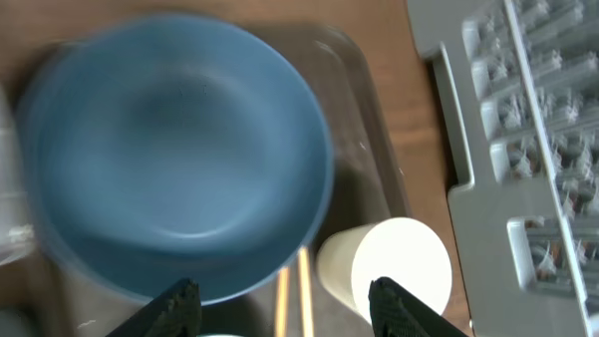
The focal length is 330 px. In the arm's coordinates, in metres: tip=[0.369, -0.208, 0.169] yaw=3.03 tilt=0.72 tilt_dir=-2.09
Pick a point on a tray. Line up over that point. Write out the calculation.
Tray: pixel (316, 48)
Where the gripper would land: (211, 263)
Error right in the picture ≈ 0.094 m
Error up in the picture ≈ 0.205 m
Picture right, in the arm's axes = (cos(yaw), sin(yaw)) = (cos(3.03), sin(3.03)) = (-0.994, 0.111)
Picture up, in the arm's axes = (-sin(yaw), cos(yaw)) = (-0.111, -0.994)
Move = error right · picture right + error up · picture up = 0.094 · (-0.994, 0.111) + 0.205 · (-0.111, -0.994) = (-0.116, -0.193) m
Target = tip + move = (0.369, -0.208) + (-0.116, -0.193) = (0.253, -0.401) m
Length of the move = √((-0.116)² + (-0.193)²) = 0.225 m
Already lined up (within 0.02 m)? 0.225 ≥ 0.02, so no
